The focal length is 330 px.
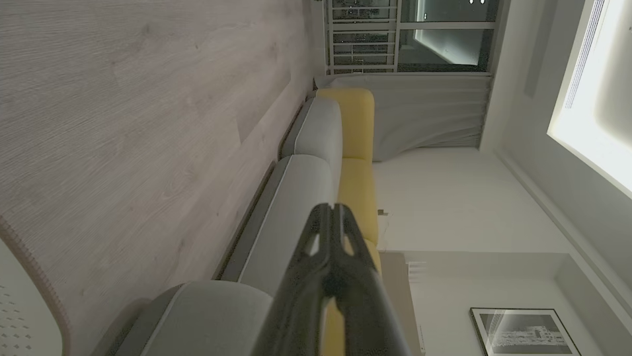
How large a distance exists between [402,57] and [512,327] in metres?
3.120

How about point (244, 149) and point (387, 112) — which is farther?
point (387, 112)

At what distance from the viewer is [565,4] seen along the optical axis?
300.8 centimetres

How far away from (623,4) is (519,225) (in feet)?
6.953

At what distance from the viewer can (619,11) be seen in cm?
252.3

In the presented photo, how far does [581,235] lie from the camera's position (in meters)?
2.609

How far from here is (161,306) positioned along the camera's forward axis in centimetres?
70.4

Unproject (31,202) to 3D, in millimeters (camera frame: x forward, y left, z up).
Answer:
(523, 446, -38)

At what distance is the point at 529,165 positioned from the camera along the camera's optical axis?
11.440 feet

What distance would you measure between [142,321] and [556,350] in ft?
8.569

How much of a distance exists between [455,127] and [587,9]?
170.7 cm

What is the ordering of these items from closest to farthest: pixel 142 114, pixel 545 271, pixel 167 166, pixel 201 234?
pixel 142 114 < pixel 167 166 < pixel 201 234 < pixel 545 271

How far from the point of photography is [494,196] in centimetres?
317.6

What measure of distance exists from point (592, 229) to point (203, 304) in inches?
125.79

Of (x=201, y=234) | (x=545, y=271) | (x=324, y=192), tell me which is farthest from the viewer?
(x=545, y=271)

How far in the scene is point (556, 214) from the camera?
282.9 cm

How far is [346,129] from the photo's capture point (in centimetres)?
318.6

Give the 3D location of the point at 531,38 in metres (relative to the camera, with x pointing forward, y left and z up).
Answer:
(3.443, -2.447, 1.593)

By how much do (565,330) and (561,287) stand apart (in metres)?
0.415

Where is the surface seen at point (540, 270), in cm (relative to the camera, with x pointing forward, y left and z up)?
(257.8, -189.4, -78.8)

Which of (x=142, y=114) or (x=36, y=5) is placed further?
(x=142, y=114)

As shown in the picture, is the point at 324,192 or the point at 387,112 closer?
the point at 324,192

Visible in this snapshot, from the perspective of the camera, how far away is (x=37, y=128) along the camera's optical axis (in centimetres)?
53.2
